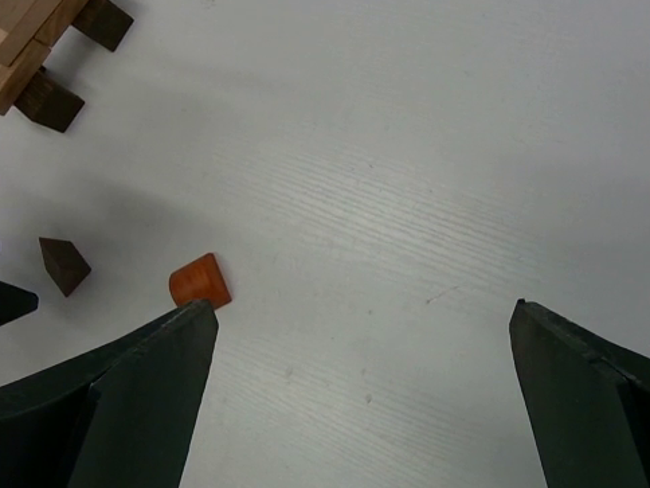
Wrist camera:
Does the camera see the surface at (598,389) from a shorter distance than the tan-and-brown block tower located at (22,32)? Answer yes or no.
Yes.
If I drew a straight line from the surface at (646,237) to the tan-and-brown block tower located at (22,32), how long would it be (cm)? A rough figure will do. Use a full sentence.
The Euclidean distance from the surface at (646,237) to the tan-and-brown block tower located at (22,32) measures 41 centimetres.
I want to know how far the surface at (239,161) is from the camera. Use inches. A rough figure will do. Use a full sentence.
Along the camera's viewing axis, the surface at (239,161) is 14 inches out.
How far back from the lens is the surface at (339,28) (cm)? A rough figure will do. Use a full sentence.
The depth of the surface at (339,28) is 35 centimetres.
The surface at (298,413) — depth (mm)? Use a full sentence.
In this image, the depth of the surface at (298,413) is roughly 326 millimetres.
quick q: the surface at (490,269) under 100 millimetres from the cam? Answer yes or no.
No.
